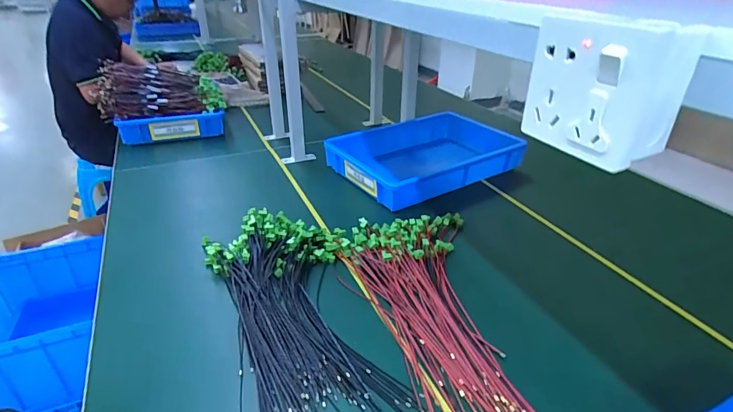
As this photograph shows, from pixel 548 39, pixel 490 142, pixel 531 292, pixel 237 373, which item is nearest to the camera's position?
pixel 548 39

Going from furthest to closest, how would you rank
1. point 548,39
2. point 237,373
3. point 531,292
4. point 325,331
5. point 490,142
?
1. point 490,142
2. point 531,292
3. point 325,331
4. point 237,373
5. point 548,39

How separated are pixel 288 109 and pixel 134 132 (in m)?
0.379

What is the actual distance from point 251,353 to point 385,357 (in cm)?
17.7

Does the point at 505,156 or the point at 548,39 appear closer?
the point at 548,39

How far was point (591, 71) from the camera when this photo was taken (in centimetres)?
26.5

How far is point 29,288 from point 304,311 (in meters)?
0.936

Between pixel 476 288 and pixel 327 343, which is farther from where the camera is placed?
pixel 476 288

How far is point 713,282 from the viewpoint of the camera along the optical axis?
0.979m

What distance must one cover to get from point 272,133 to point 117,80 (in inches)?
14.95

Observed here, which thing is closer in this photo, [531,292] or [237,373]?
[237,373]

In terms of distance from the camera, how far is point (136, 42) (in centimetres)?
175.8

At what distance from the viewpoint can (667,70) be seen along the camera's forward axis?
0.242m

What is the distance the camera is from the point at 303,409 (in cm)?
49.2

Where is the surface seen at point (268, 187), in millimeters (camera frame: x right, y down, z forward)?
(-240, -46, 1029)

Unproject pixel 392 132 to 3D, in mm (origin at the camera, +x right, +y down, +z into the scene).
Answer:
(69, -192, 1097)

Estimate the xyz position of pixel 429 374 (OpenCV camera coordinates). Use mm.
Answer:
(82, 220, 547)

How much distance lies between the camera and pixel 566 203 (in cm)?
128.5

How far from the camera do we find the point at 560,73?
28.9 cm

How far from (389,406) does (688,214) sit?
3.077 ft

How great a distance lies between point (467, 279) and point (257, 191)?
55.7 cm

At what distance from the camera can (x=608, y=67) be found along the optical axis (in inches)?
10.03

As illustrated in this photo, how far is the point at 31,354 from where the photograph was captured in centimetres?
88.3
